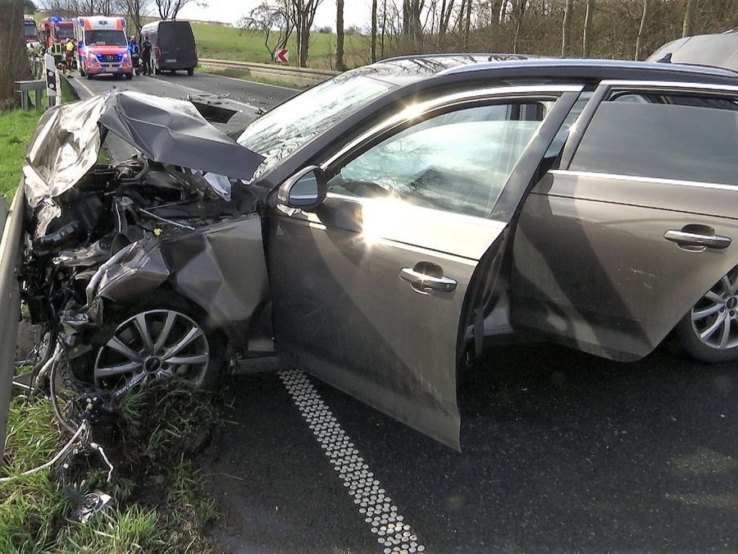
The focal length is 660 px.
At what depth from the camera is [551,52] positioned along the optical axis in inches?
926

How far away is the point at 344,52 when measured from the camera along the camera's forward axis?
134 feet

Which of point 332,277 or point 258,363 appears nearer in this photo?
point 332,277

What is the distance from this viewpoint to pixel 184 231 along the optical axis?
305cm

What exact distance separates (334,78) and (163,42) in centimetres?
3145

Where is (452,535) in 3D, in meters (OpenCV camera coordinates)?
(0.32, 1.01, 2.56)

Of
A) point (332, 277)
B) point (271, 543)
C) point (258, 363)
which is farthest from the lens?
point (258, 363)

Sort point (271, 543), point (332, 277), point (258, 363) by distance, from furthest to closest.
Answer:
point (258, 363) > point (332, 277) > point (271, 543)

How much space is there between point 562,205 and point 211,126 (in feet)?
5.97

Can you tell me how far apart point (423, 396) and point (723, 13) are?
67.0ft

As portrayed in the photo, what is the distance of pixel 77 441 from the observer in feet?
9.08

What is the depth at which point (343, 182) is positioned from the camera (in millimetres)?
3064

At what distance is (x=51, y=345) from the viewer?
3133 mm

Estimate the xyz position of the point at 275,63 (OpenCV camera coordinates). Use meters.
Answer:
(-5.21, -11.82, 36.34)

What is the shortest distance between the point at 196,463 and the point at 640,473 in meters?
1.98

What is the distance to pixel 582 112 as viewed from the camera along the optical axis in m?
3.31

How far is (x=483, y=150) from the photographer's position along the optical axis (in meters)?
3.09

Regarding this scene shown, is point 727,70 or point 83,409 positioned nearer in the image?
point 83,409

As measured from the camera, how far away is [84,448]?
276 cm

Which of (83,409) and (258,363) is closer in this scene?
(83,409)

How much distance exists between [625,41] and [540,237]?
823 inches

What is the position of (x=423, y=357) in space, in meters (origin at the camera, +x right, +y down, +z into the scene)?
(0.22, 0.33, 2.68)

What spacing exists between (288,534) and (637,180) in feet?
7.47
